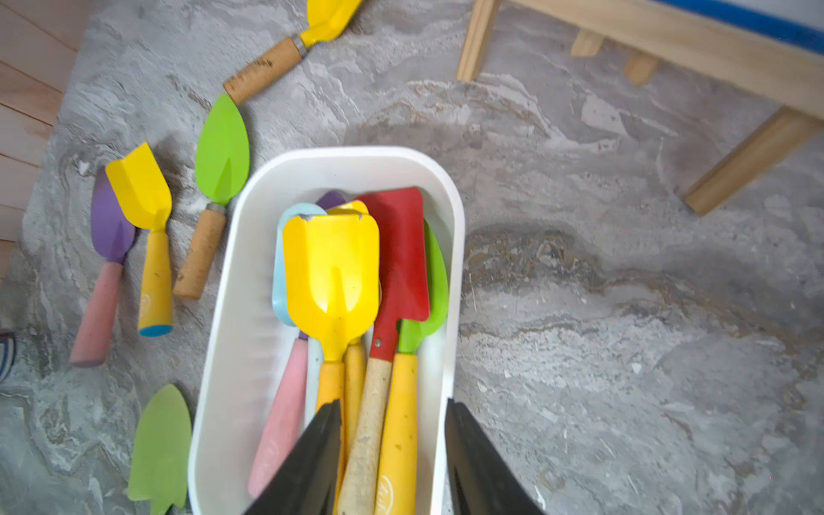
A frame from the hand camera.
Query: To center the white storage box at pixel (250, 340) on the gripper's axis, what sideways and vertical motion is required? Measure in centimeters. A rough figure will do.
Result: In the gripper's frame, pointing the fingers straight at the white storage box at pixel (250, 340) calls for a shift of 11 centimeters to the left and 6 centimeters down.
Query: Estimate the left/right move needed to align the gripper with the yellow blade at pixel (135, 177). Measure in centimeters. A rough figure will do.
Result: Estimate: 29 centimeters to the left.
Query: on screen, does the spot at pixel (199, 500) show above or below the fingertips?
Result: In the photo, the spot at pixel (199, 500) is below the fingertips.
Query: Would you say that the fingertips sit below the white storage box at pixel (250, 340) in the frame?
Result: Yes.
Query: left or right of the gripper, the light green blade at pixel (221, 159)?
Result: I'm going with left.
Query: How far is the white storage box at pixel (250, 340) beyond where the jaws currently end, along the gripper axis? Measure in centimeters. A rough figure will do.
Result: That'd be 10 centimeters.
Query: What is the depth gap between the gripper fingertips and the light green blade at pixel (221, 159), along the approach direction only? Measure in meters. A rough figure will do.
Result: I'd say 0.24 meters.
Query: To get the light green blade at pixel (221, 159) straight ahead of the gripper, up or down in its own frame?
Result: For pointing at the light green blade at pixel (221, 159), the required vertical shift in the gripper frame is up.
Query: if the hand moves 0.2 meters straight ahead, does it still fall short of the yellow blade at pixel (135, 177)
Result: yes
